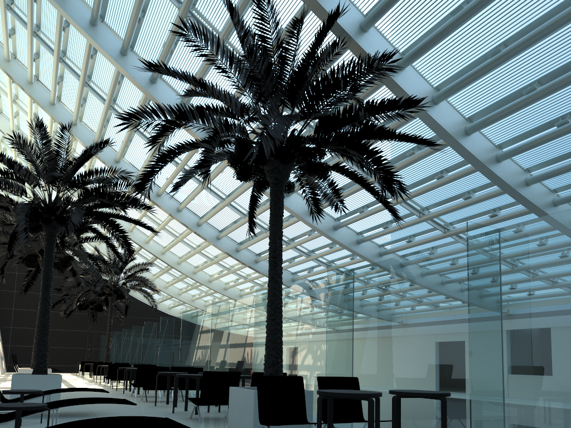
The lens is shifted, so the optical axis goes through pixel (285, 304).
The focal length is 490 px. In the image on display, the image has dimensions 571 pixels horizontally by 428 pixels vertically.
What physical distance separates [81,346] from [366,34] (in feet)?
103

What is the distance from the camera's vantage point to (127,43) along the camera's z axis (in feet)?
40.4

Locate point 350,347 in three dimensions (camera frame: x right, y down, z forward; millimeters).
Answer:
(1053, 699, 7883)

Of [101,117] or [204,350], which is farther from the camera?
[101,117]

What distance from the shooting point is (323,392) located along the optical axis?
4.93m

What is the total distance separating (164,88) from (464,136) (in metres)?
8.12

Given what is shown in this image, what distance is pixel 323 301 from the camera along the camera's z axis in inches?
347

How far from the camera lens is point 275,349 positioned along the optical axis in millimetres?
7758

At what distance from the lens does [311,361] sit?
9.02 metres

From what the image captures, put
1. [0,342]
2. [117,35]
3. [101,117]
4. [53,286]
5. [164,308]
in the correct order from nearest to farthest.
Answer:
[117,35] → [101,117] → [0,342] → [53,286] → [164,308]

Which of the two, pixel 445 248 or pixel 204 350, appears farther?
pixel 204 350

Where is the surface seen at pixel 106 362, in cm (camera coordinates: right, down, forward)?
(-901, 292, 2443)

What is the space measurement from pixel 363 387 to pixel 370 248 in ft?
29.8

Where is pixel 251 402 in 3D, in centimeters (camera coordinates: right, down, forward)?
(-49, 143, 708)

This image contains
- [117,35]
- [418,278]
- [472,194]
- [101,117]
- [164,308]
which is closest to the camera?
[418,278]

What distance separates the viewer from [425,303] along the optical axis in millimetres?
6515

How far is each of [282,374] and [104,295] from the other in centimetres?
1991

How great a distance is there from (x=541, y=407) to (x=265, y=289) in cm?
643

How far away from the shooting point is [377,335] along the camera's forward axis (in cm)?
736

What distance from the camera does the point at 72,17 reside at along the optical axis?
12264 millimetres

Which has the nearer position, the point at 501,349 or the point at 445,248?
the point at 501,349

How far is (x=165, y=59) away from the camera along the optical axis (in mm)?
12036

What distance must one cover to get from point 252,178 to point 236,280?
16677mm
